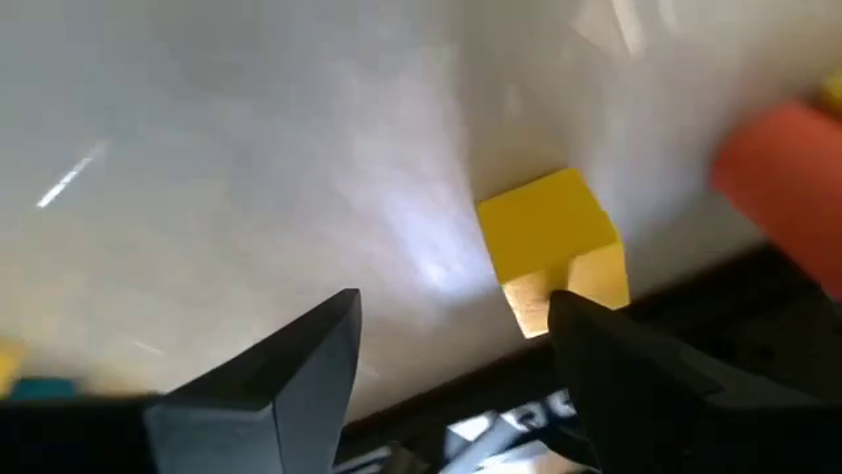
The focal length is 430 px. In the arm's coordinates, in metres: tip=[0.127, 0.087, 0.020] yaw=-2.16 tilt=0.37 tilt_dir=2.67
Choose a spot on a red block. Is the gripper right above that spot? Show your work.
Red block: at (790, 145)
Going straight down, the gripper lands at: (446, 231)
Offset right in the image ~ 0.088 m
Offset up in the image ~ 0.031 m
Image right, in the arm's axes = (cos(yaw), sin(yaw)) = (cos(-2.16), sin(-2.16)) = (-0.556, -0.831)
Image up, in the arm's axes = (-sin(yaw), cos(yaw)) = (0.831, -0.556)
Move = offset right * image right + offset up * image up = 0.088 * (-0.556, -0.831) + 0.031 * (0.831, -0.556) = (-0.023, -0.090) m
New position = tip + move = (0.127, 0.087) + (-0.023, -0.090) = (0.104, -0.003) m
Distance to move = sqrt((-0.023)**2 + (-0.090)**2) = 0.093 m
Lined up (within 0.02 m)? 0.093 >= 0.02, so no
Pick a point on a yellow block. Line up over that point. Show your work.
Yellow block: at (550, 248)
Going straight down, the gripper lands at: (446, 231)
Offset right in the image ~ 0.023 m
Offset up in the image ~ 0.014 m, after correcting for the viewing angle (in raw pixels, the point is below the landing spot)
Image right, in the arm's axes = (cos(yaw), sin(yaw)) = (cos(-2.16), sin(-2.16)) = (-0.556, -0.831)
Image up, in the arm's axes = (-sin(yaw), cos(yaw)) = (0.831, -0.556)
Move = offset right * image right + offset up * image up = 0.023 * (-0.556, -0.831) + 0.014 * (0.831, -0.556) = (-0.001, -0.027) m
New position = tip + move = (0.127, 0.087) + (-0.001, -0.027) = (0.126, 0.060) m
Distance to move = sqrt((-0.001)**2 + (-0.027)**2) = 0.027 m
Already lined up (within 0.02 m)? 0.027 >= 0.02, so no
